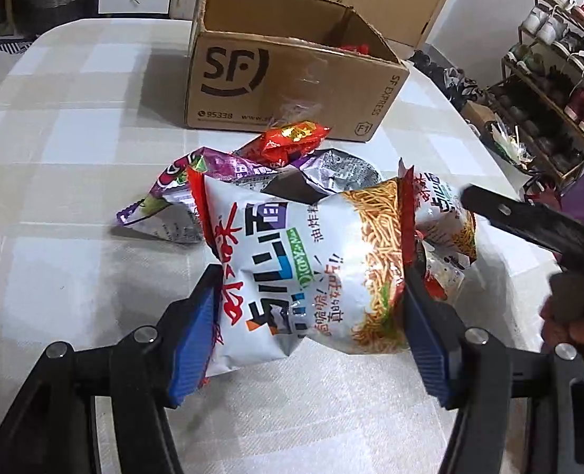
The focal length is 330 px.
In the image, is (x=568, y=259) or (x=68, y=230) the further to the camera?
(x=68, y=230)

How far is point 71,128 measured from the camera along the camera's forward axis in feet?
0.951

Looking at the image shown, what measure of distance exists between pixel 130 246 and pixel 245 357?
7.41 inches

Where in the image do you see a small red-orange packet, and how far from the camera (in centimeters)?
[295,139], 27.9 centimeters

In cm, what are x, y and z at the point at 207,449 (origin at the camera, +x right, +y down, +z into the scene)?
(-6.1, 15.2, 18.6)

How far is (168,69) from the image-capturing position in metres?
0.391

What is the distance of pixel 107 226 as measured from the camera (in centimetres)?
25.2

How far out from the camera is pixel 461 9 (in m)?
2.086

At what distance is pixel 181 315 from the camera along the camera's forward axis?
91mm

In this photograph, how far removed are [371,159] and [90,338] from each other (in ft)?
1.206

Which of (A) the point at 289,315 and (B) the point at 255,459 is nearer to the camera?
(A) the point at 289,315

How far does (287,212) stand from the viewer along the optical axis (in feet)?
0.366

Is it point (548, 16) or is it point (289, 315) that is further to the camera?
point (548, 16)

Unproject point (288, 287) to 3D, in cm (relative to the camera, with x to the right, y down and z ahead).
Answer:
(-0.1, 1.7, 10.7)

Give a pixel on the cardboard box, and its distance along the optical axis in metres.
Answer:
(289, 89), 0.315 metres

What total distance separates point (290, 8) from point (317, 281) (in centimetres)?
43.8

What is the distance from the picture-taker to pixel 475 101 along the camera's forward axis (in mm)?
1868

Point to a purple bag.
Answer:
(168, 199)

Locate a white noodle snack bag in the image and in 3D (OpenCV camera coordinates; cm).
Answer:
[305, 263], at (0.4, 0.9, 10.6)

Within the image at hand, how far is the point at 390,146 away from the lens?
43.0cm

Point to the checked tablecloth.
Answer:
(57, 184)

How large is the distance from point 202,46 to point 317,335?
266mm
